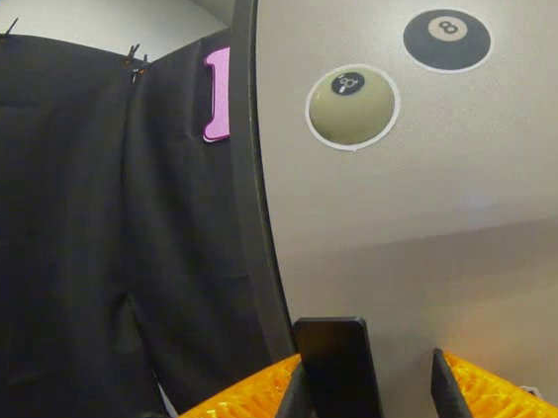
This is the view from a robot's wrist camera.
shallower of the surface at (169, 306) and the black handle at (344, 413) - the black handle at (344, 413)
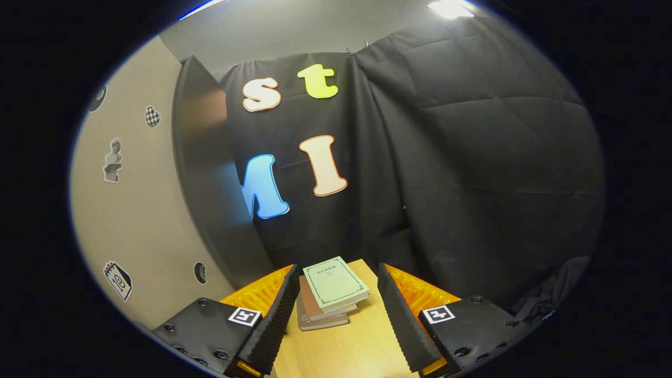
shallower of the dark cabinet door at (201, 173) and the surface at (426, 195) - the dark cabinet door at (201, 173)
